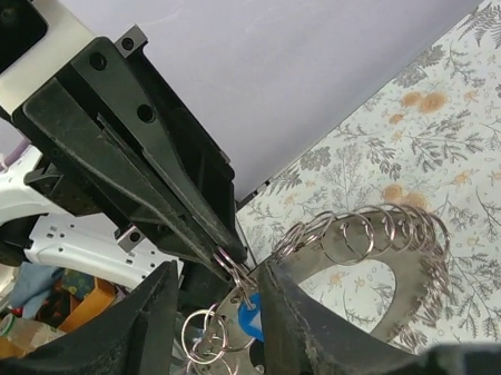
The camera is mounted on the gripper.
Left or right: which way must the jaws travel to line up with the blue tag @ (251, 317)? Right
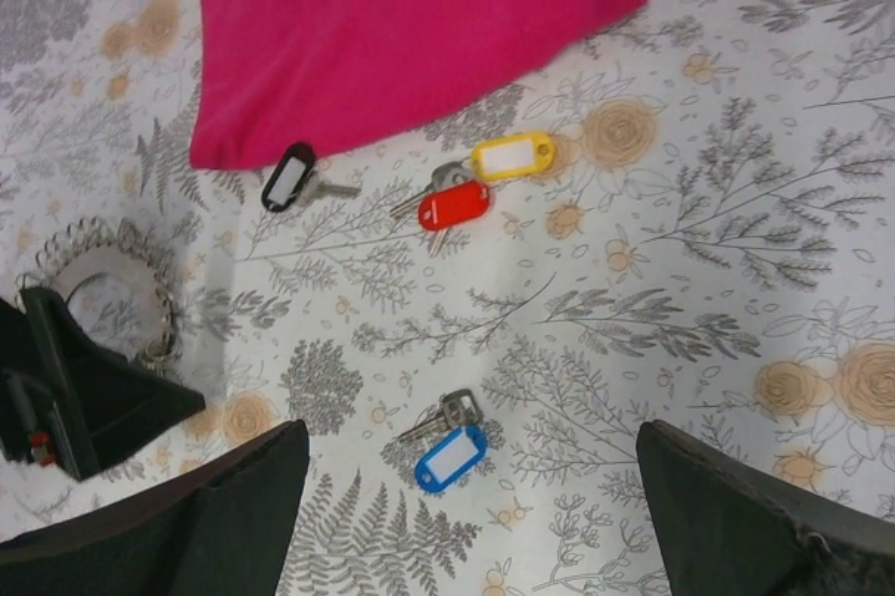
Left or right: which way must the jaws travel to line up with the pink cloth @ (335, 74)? Left
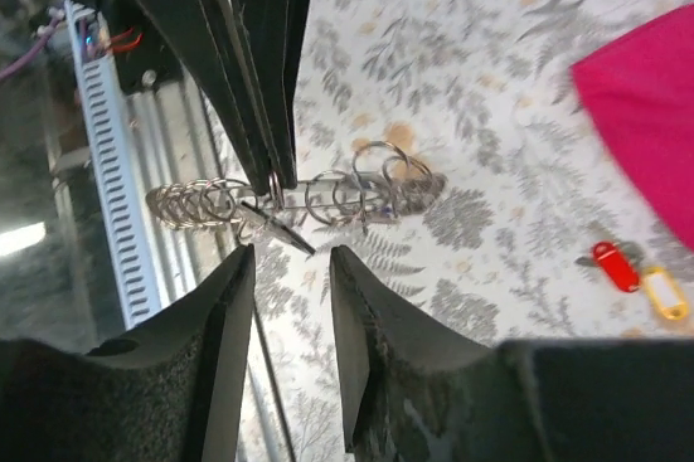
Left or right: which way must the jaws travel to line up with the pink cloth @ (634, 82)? Right
